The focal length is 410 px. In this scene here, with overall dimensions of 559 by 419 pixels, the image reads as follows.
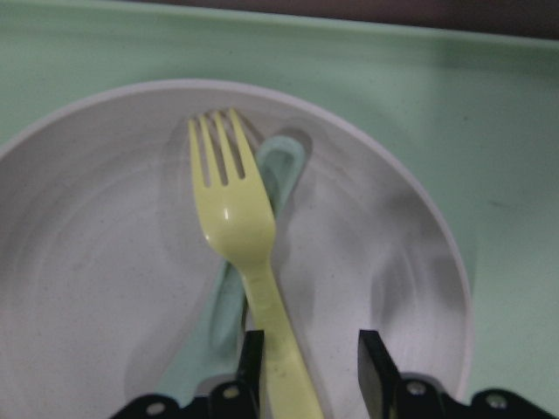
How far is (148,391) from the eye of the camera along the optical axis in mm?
176

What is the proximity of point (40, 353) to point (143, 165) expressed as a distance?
93 mm

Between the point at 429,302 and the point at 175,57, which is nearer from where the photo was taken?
the point at 175,57

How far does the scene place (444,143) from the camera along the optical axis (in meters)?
0.16

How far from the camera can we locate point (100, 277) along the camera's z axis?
0.538 ft

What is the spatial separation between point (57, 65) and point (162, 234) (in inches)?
2.87

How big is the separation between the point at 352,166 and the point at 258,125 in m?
0.04

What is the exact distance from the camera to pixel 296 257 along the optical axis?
0.17 metres

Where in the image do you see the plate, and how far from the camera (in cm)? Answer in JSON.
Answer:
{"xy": [88, 263], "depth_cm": 16.2}

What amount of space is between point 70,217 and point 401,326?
0.14 metres

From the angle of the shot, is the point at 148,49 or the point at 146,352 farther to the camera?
the point at 146,352

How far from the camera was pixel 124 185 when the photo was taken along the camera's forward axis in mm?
154

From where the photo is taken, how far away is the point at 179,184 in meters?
0.16

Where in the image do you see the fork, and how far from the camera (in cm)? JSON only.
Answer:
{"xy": [237, 219], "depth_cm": 13.8}

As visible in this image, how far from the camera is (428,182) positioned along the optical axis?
16.7 centimetres

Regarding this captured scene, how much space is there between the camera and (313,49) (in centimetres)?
15.2

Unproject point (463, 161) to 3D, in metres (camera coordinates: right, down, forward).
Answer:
(0.074, -0.020, 0.166)

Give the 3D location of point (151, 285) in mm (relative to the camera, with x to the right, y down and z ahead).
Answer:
(-53, 31, 166)

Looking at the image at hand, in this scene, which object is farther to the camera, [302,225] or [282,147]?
[302,225]
